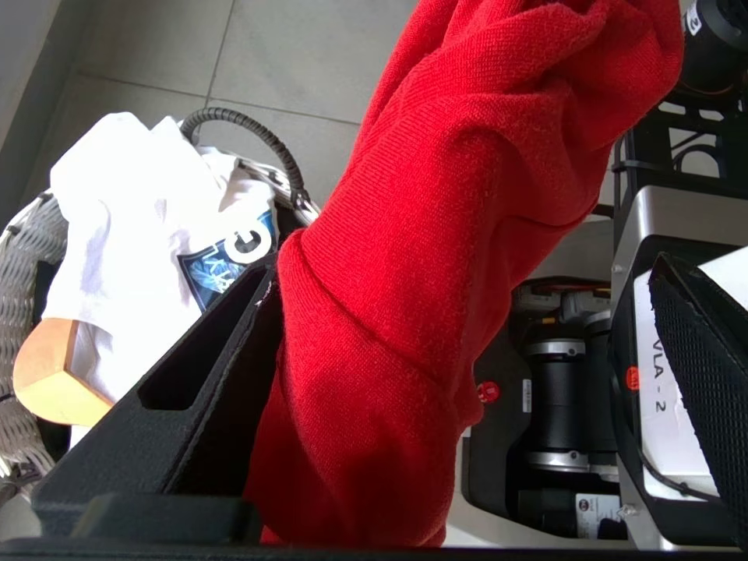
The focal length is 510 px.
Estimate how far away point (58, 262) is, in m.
0.546
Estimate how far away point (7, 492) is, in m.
0.418
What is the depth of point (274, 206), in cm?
54.7
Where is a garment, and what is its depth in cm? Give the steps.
Position in the image: (164, 207)
Edge pixels: (51, 316), (217, 152)
Apparent size = √((217 - 51)² + (316 - 152)²) = 233 px
Physical size ≈ 21.9 cm
Depth = focal length · physical size / apparent size = 510 · 21.9 / 233 = 47.9 cm
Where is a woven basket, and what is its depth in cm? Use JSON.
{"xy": [32, 240], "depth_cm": 50.4}
